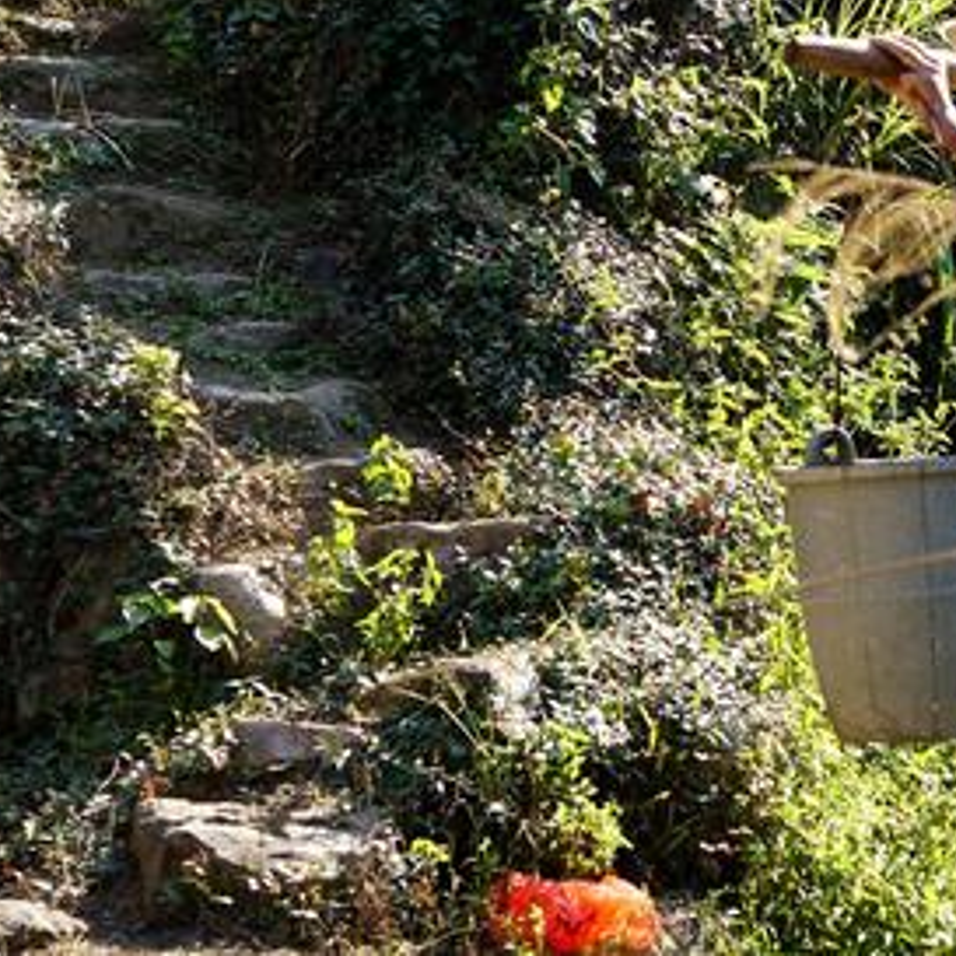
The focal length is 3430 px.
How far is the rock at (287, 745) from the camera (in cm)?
702.0
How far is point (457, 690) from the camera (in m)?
7.000
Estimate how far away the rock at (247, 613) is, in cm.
745.3
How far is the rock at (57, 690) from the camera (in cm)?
751.8
